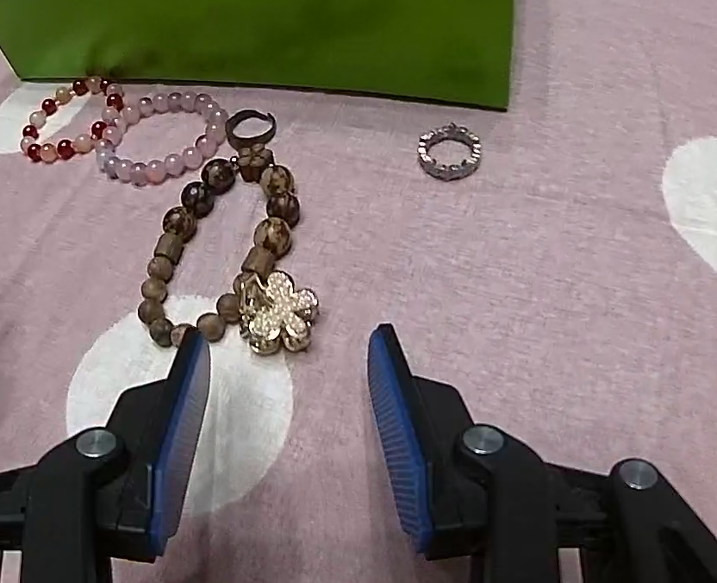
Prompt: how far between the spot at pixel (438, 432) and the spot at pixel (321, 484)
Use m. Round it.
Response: about 0.05 metres

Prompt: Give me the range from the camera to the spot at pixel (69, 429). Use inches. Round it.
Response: about 6 inches

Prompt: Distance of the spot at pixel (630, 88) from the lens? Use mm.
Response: about 188 millimetres

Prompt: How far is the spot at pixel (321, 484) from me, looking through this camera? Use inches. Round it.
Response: about 5 inches

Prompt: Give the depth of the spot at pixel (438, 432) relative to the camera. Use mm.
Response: about 90 millimetres

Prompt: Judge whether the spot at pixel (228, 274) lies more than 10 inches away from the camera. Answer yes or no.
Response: no

